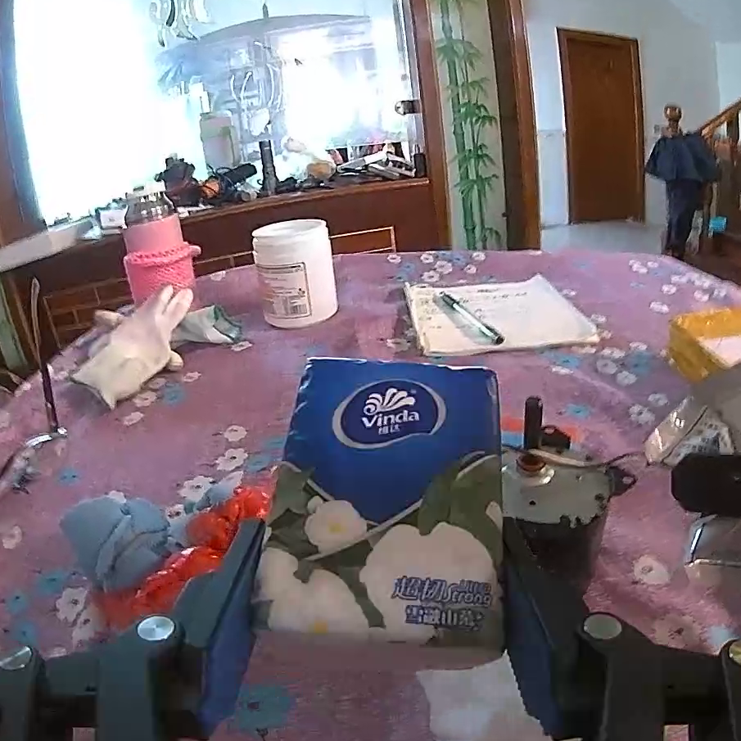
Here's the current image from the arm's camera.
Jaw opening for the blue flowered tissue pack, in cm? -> Around 5.0 centimetres
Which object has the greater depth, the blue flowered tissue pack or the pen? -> The pen
